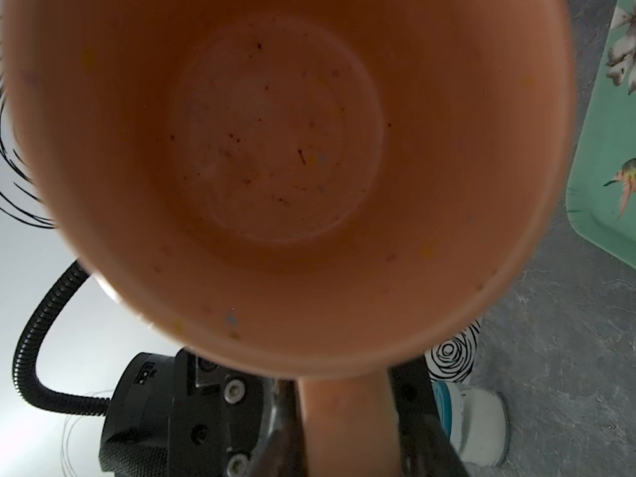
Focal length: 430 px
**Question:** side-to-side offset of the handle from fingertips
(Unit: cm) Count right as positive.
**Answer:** -0.1

